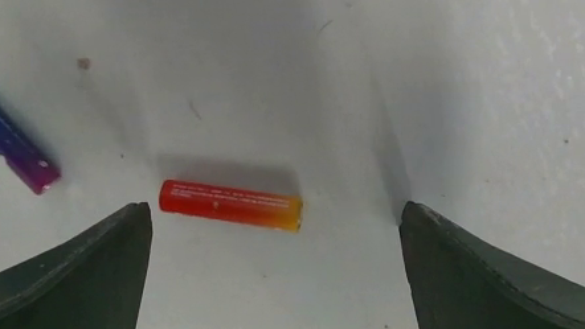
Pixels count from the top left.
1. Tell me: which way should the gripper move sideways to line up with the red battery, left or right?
left
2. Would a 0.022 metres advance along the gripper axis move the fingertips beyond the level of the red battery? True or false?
true
